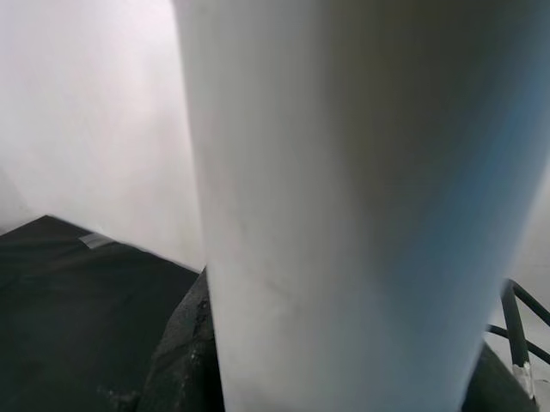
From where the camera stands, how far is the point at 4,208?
84.5 cm

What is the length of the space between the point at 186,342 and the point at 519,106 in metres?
0.077

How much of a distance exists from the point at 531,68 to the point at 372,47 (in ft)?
0.124

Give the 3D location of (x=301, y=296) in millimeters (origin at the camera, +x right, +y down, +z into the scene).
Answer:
(3, 15, 56)

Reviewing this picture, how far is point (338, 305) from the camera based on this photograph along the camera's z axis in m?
0.055

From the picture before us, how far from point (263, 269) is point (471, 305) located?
0.037 m

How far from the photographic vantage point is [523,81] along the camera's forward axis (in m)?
0.067

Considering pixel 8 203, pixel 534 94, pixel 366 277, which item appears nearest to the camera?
pixel 366 277

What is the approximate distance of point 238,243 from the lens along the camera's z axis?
0.062 metres

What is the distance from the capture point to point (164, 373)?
5.9 centimetres

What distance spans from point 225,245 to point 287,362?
2.3 cm

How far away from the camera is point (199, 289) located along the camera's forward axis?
78mm

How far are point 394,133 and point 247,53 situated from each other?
0.032 m

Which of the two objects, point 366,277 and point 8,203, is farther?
point 8,203

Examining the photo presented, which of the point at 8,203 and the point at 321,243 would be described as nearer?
the point at 321,243

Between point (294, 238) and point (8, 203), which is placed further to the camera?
point (8, 203)

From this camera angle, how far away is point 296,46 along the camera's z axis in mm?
58

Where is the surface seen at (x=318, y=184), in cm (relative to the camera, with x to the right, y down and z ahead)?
(0.6, -0.3, 5.4)

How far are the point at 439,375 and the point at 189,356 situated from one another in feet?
0.138

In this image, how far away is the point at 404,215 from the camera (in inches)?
2.14

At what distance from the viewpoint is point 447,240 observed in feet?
0.186

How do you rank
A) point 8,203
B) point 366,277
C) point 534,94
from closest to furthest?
1. point 366,277
2. point 534,94
3. point 8,203

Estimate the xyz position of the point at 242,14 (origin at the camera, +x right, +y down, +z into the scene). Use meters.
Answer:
(-0.008, -0.040, 0.072)
